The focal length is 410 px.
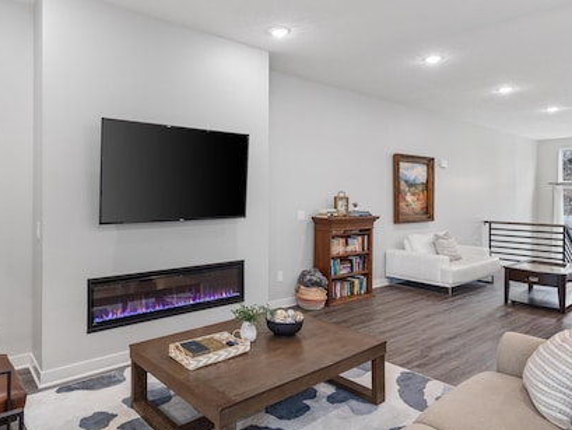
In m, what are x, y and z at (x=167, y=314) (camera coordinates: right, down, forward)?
(-1.05, 0.87, 3.53)

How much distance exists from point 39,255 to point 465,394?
2.88 metres

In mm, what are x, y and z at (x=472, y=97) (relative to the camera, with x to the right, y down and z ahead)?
(2711, -1741, 6222)

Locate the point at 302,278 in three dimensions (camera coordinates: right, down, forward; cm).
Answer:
(19, 77, 513)

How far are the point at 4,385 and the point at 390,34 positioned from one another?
3995mm

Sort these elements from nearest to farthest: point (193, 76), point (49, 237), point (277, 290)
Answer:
point (49, 237), point (193, 76), point (277, 290)

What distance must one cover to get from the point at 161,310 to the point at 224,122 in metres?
1.82

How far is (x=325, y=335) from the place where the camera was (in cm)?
284

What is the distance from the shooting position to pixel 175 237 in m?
3.57

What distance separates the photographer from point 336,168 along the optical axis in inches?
226

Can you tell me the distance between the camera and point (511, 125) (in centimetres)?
850

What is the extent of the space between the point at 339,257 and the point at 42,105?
3842mm

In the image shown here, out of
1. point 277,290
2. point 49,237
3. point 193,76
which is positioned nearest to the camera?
point 49,237

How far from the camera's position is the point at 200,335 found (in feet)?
9.03

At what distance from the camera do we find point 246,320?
2.62 m

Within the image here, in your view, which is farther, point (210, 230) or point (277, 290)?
point (277, 290)

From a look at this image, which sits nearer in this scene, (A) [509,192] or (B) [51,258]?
(B) [51,258]

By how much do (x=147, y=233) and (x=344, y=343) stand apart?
182cm

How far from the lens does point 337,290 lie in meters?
5.42

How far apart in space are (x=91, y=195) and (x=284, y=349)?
1.86m

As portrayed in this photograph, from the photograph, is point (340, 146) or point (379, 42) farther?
point (340, 146)

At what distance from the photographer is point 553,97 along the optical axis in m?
6.21

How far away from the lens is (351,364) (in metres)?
2.53
